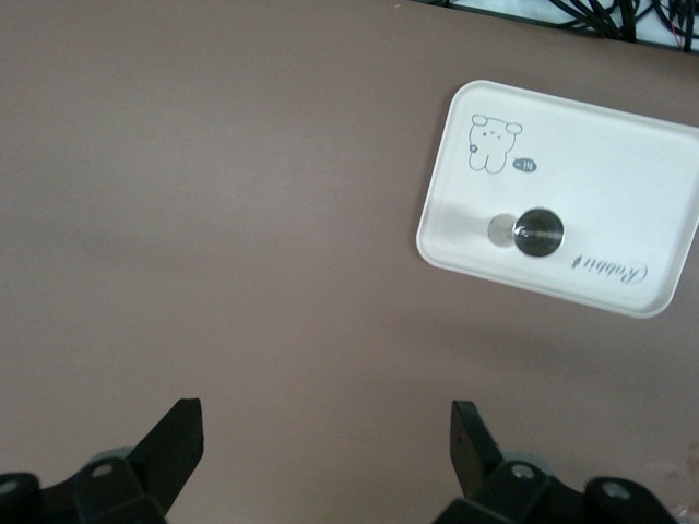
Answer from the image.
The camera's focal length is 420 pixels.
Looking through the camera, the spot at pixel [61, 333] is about 56.7 cm away.
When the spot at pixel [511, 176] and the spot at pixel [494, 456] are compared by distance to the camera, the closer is the spot at pixel [494, 456].
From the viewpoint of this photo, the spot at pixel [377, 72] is 50.0 cm away.
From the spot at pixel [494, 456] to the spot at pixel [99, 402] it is 61.3 cm.
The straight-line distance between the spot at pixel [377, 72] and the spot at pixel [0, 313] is 59.0 cm.
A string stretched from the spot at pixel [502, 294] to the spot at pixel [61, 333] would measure 58.2 cm.
